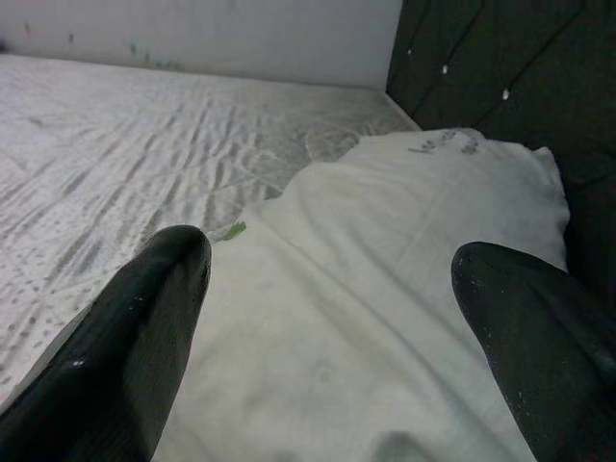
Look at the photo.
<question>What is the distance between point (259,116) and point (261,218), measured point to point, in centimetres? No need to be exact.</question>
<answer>73 cm.</answer>
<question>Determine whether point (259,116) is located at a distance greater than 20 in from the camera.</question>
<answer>Yes.</answer>
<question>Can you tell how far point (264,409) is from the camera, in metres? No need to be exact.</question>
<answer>0.22 m.</answer>
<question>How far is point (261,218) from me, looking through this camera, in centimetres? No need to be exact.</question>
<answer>35 cm.</answer>
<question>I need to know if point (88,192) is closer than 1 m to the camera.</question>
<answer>Yes.</answer>
